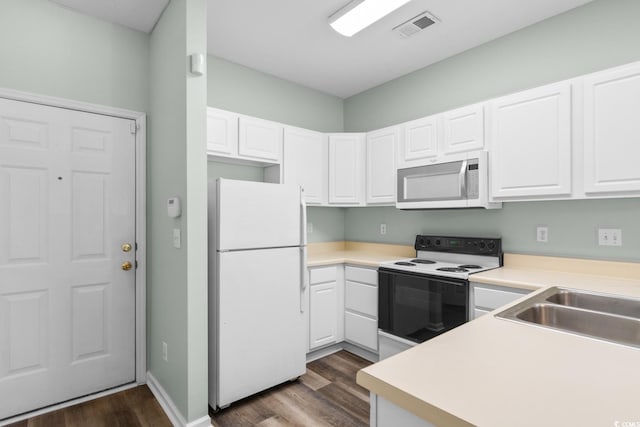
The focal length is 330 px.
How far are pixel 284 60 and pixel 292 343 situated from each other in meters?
2.53

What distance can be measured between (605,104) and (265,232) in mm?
2289

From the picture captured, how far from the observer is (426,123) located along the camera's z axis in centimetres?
291

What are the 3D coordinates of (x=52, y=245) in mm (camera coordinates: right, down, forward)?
(-1820, 218, 2256)

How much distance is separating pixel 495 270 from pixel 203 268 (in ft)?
6.83

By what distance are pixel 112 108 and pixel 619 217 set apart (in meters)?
3.62

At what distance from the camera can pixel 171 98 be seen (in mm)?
2195

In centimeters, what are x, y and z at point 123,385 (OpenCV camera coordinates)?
(-148, 130, 250)

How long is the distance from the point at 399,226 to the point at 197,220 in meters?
2.18

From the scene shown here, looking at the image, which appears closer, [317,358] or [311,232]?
[317,358]

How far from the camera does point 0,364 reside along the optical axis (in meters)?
2.08

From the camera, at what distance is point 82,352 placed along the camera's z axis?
2.35 m

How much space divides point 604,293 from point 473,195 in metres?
1.05

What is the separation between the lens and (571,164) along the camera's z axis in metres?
2.12

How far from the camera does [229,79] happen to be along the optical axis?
125 inches

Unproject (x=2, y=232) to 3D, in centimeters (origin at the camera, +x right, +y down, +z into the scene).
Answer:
(-201, 12, 210)

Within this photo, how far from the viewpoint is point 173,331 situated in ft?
7.12

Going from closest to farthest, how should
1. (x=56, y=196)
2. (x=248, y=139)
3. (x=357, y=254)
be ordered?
1. (x=56, y=196)
2. (x=248, y=139)
3. (x=357, y=254)

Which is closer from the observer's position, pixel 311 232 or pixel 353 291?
pixel 353 291

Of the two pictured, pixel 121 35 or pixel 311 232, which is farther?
pixel 311 232

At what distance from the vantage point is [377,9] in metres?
2.24

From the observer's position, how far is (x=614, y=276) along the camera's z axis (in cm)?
217

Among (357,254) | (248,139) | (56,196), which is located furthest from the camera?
(357,254)
